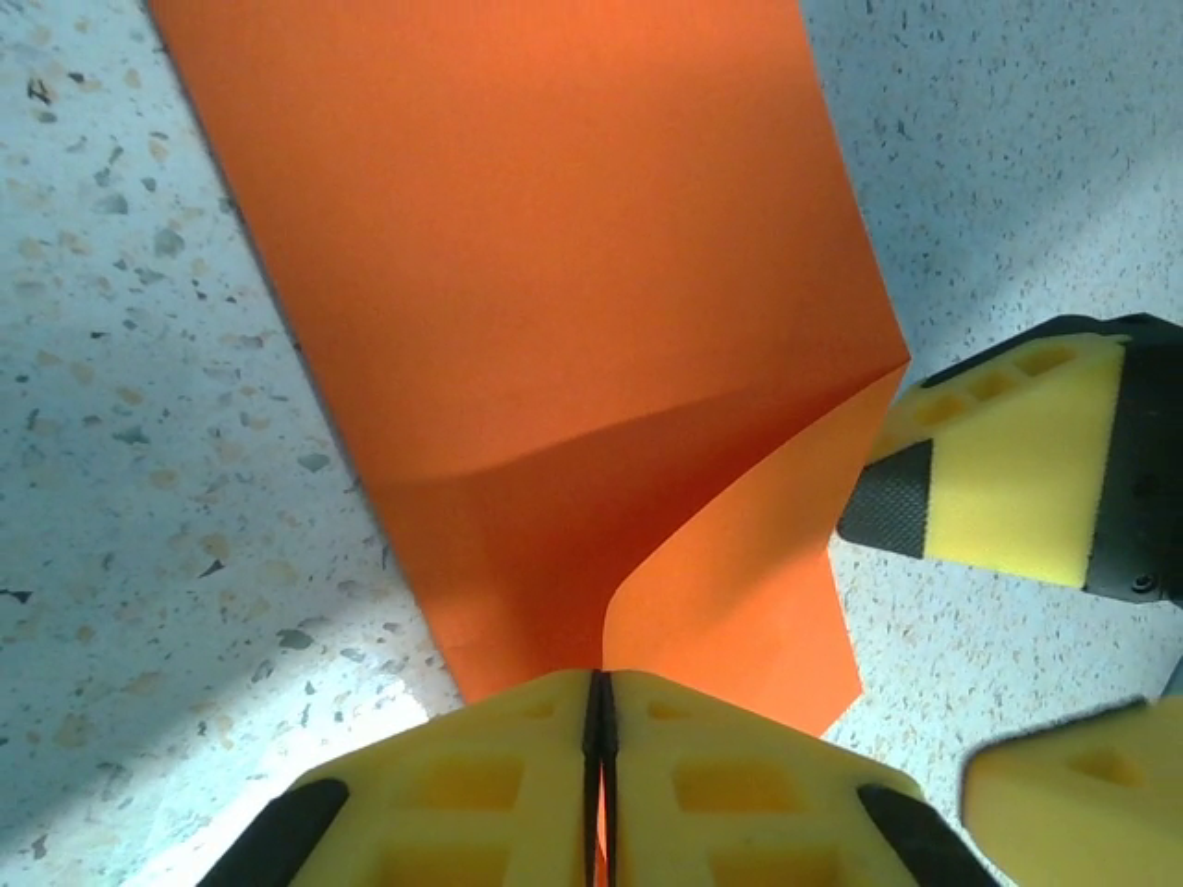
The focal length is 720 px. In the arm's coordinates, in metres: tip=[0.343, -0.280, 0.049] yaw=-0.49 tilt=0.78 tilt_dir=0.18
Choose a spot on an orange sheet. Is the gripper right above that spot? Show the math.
Orange sheet: at (561, 239)
Going straight down, the gripper lands at: (470, 639)
Error right in the picture ≈ 0.017 m
Error up in the picture ≈ 0.070 m
Picture right, in the arm's axes = (cos(yaw), sin(yaw)) = (cos(-0.49), sin(-0.49)) = (0.882, -0.471)
Picture up, in the arm's axes = (-sin(yaw), cos(yaw)) = (0.471, 0.882)
Move = error right * picture right + error up * picture up = 0.017 * (0.882, -0.471) + 0.070 * (0.471, 0.882) = (0.048, 0.054) m
Target = tip + move = (0.343, -0.280) + (0.048, 0.054) = (0.391, -0.226) m
Length of the move = sqrt(0.048^2 + 0.054^2) = 0.072 m
Lined up (within 0.02 m)? 0.072 >= 0.02, so no
